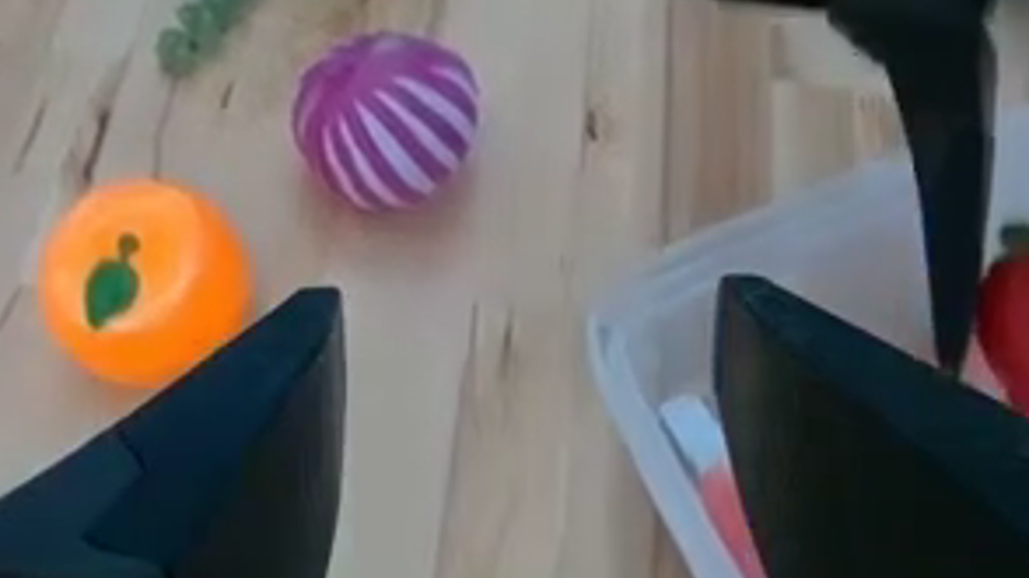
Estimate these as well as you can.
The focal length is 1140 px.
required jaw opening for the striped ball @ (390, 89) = 5.2 cm.
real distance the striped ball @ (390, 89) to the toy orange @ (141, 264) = 8.3 cm.
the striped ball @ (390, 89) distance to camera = 31.6 cm.
